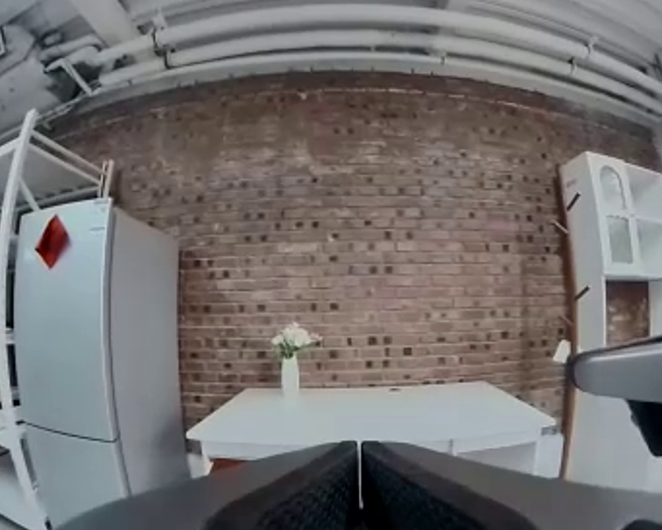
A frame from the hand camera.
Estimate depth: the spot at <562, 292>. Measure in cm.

Maybe 139.7 cm.

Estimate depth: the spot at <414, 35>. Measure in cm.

Maybe 141.6 cm.

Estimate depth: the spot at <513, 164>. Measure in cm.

Maybe 153.3 cm.

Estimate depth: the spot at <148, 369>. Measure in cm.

Maybe 111.1 cm.

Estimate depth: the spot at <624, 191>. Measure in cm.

Maybe 116.8 cm.

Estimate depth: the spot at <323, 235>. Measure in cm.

Maybe 150.1 cm.

